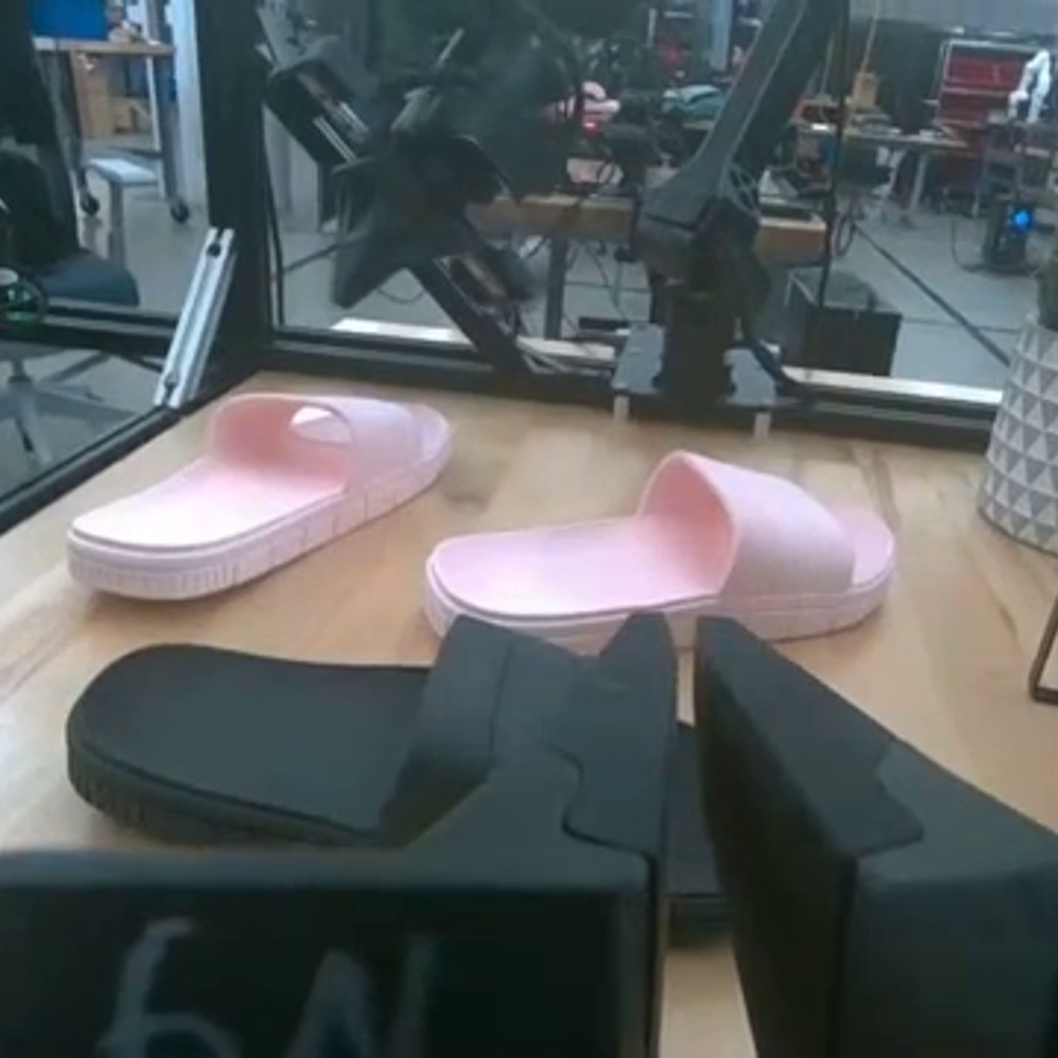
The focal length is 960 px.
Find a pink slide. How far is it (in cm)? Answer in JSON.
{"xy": [730, 548], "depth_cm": 43.5}
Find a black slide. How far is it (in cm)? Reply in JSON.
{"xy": [233, 747], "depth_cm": 30.8}
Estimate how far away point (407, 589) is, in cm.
46.8
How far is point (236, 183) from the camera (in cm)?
69.5
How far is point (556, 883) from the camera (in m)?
0.035
